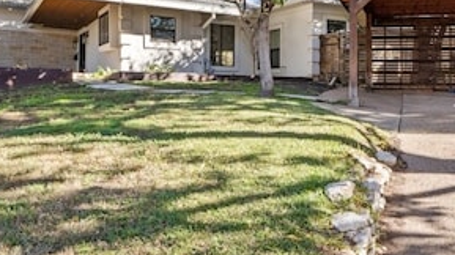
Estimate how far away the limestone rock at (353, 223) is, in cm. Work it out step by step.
Edges: (330, 224), (371, 219)
Actual span: about 23.4 cm
Span in the image = sqrt((371 - 330)^2 + (224 - 219)^2) = 41 px
Focal length: about 520 px
Distance = focal length * actual span / span in the image = 520 * 23.4 / 41 = 296.8 cm
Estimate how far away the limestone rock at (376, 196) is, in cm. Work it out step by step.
Edges: (372, 178), (380, 211)
Actual span: about 24.2 cm
Span in the image = sqrt((380 - 372)^2 + (211 - 178)^2) = 34 px
Distance = focal length * actual span / span in the image = 520 * 24.2 / 34 = 370.1 cm
